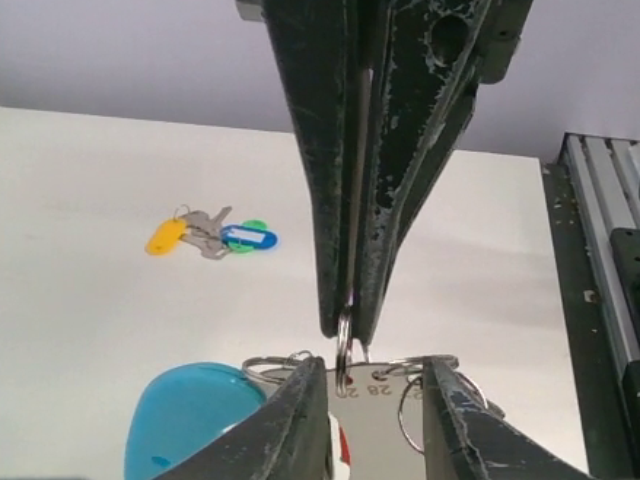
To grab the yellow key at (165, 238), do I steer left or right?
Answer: left
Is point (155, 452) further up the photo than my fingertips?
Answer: no
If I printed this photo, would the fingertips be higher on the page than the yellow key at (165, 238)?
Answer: no
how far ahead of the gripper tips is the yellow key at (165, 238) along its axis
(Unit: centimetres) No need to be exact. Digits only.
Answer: 29
